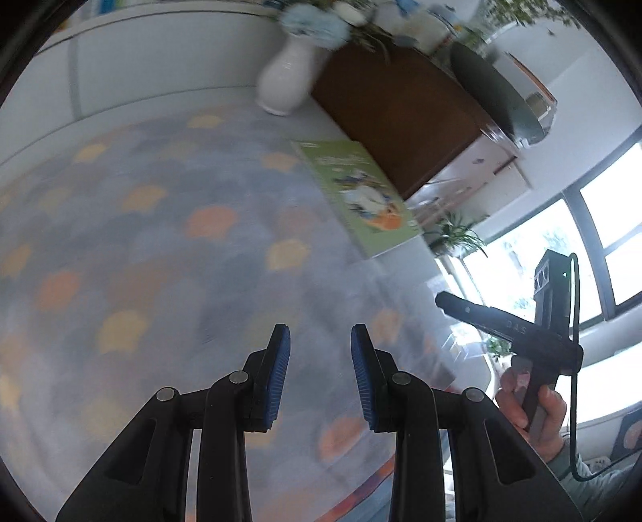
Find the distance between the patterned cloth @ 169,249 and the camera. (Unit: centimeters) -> 21.1 cm
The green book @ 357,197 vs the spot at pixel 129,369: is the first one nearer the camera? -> no
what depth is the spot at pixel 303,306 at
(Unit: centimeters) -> 25.2 cm
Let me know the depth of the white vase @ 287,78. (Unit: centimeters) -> 32.2 cm
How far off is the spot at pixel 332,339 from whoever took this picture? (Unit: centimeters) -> 25.1 cm
